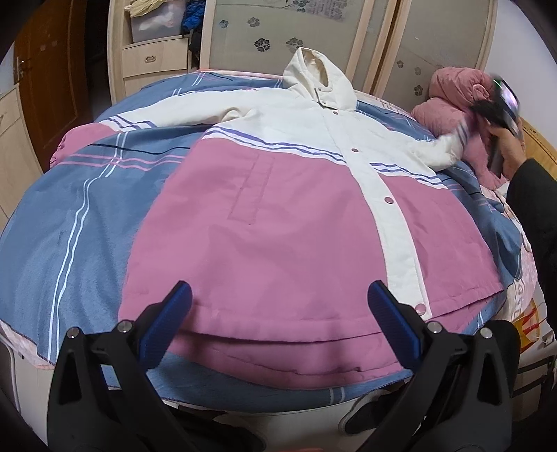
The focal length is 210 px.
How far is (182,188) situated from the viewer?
19.9 cm

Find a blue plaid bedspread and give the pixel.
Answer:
[70,216]

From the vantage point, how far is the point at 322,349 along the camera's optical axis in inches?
6.29

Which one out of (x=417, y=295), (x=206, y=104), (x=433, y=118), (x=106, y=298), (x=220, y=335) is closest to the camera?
(x=220, y=335)

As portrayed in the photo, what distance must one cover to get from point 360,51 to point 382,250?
1141mm

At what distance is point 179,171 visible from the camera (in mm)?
214

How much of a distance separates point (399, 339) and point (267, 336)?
93 mm

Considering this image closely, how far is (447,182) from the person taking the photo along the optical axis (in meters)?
0.406

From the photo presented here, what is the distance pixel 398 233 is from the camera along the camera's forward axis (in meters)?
0.243

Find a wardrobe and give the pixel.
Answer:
(313, 35)

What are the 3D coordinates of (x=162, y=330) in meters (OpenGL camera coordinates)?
(-0.050, -0.047, -0.073)

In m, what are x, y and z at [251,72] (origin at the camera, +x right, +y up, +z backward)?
(-0.141, 0.766, -0.901)

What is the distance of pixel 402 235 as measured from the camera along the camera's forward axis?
242 millimetres

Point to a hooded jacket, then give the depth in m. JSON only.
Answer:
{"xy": [278, 216], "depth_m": 0.210}

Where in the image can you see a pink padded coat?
(452, 101)

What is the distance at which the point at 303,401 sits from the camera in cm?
14.3

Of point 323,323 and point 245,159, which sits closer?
point 323,323

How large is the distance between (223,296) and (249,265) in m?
0.035

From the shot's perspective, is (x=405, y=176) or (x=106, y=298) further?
(x=405, y=176)

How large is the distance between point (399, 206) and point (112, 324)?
0.378m

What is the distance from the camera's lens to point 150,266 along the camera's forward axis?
0.132 metres
